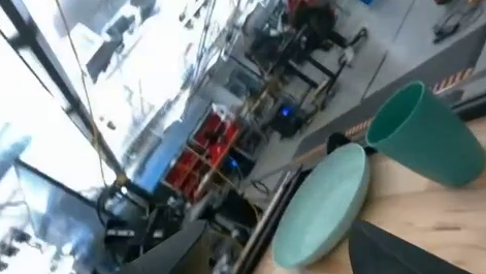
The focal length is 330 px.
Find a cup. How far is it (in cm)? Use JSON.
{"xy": [426, 135], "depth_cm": 32.5}
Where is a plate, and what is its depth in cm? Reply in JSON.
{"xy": [323, 208], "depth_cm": 64.2}
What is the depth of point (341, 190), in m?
0.613
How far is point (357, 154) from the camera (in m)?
0.570
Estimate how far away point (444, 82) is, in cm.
279.0
